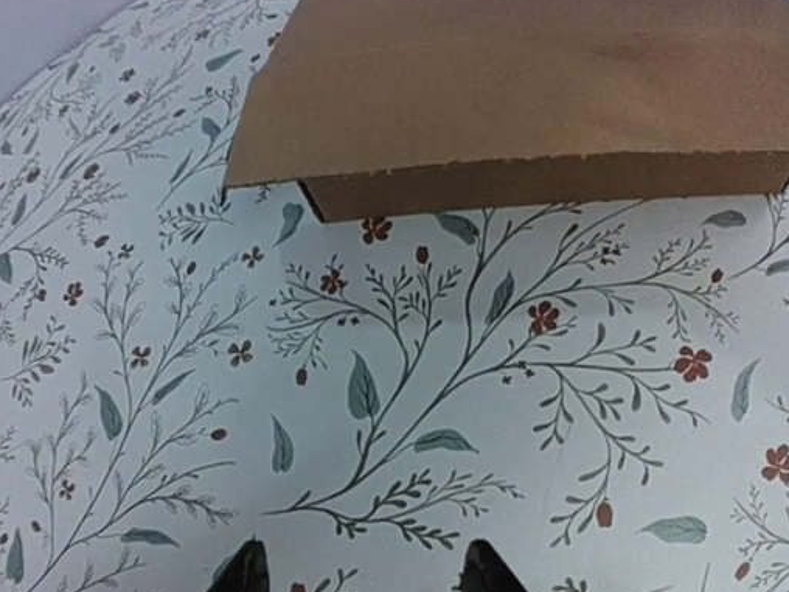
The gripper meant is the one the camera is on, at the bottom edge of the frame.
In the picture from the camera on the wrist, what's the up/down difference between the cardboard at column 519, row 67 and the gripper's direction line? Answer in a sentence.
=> Measured in the wrist cam image, the cardboard's vertical distance from the end effector's aim line is 0.088 metres up.
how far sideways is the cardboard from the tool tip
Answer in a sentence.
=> The left-right offset of the cardboard with respect to the end effector is 0.053 metres right.
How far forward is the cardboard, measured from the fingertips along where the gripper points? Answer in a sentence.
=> The fingertips would draw level with the cardboard after a forward move of 0.123 metres.
